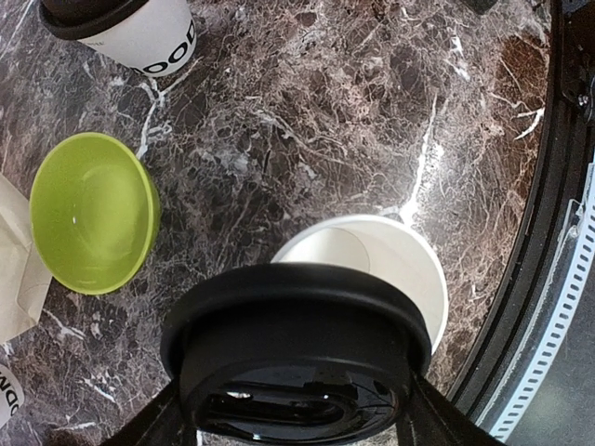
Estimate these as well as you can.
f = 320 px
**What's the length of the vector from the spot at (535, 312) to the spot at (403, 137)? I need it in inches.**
About 8.6 inches, straight-line.

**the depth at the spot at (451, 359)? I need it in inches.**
Its depth is about 9.6 inches.

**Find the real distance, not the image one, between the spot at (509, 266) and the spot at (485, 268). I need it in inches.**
approx 1.1 inches

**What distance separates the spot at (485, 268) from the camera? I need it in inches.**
Roughly 9.4 inches from the viewpoint.

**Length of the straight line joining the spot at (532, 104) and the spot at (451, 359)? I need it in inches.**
I'd say 9.9 inches.

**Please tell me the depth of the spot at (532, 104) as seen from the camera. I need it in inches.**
Depth: 9.0 inches.

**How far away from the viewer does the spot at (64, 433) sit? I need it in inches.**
About 10.2 inches.

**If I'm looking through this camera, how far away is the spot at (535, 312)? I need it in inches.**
That's 9.4 inches.

